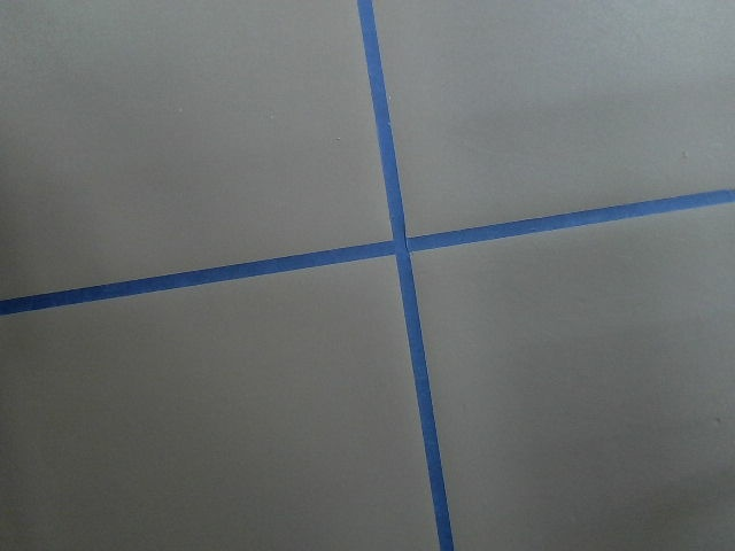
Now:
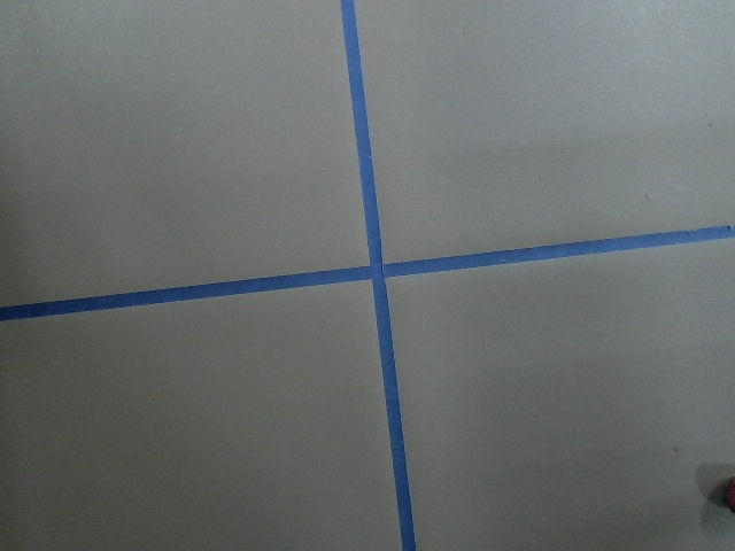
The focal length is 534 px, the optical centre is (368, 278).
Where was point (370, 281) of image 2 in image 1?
[393, 257]
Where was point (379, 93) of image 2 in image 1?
[395, 53]
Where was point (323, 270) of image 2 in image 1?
[343, 247]
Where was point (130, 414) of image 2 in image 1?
[145, 409]
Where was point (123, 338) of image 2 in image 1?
[133, 328]
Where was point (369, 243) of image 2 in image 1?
[391, 216]
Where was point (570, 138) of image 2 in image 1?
[601, 95]
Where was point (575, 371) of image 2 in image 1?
[613, 342]
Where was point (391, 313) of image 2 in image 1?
[417, 290]
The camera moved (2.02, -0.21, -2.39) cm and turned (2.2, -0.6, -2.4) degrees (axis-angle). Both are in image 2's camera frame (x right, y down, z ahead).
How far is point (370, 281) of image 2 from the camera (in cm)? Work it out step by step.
Same point in image 1: (393, 257)
Lens distortion: small
With the camera's turn undone = (393, 257) rotated by (-2.2, 0.6, 2.4) degrees = (399, 279)
Parallax in x = 399 - 370 = 29 px
Pixels from centre = 399 - 368 = 31 px
Depth = (focal length * move right - pixels from centre * move ahead) / parallax = (534 * 2.02 - 31 * (-2.39)) / 29 = (1078.68 - (-74.09)) / 29 = 1152.77 / 29 = 39.8 cm
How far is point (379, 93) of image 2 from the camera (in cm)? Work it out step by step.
Same point in image 1: (395, 53)
Lens distortion: small
With the camera's turn undone = (395, 53) rotated by (-2.2, 0.6, 2.4) degrees = (409, 78)
Parallax in x = 409 - 379 = 30 px
Pixels from centre = 409 - 368 = 41 px
Depth = (focal length * move right - pixels from centre * move ahead) / parallax = (534 * 2.02 - 41 * (-2.39)) / 30 = (1078.68 - (-97.99)) / 30 = 1176.67 / 30 = 39.2 cm
